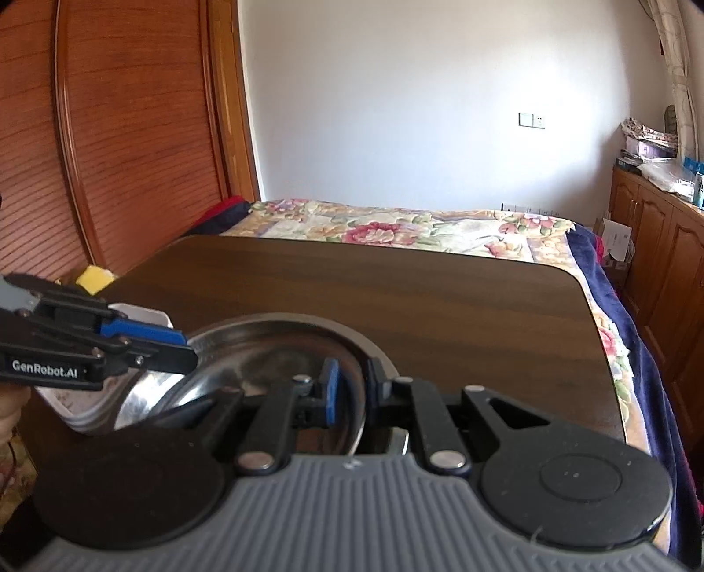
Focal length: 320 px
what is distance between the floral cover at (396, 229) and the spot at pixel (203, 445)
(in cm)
120.7 cm
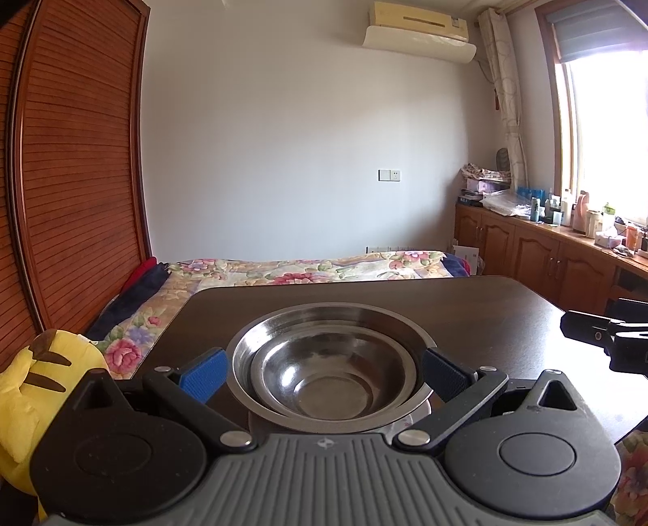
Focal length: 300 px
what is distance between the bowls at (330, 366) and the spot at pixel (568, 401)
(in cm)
22.8 cm
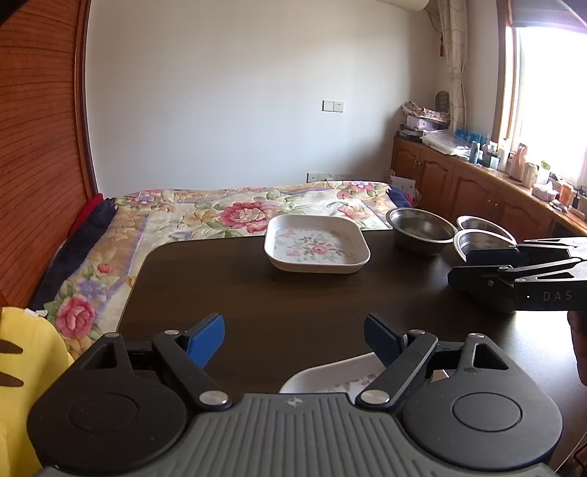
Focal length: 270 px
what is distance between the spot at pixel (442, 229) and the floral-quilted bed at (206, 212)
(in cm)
93.5 cm
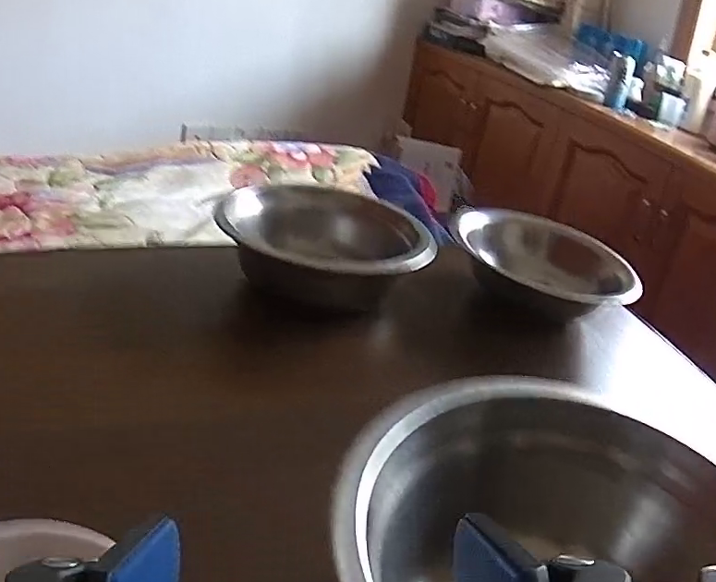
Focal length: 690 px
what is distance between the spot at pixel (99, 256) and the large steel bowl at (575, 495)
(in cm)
31.4 cm
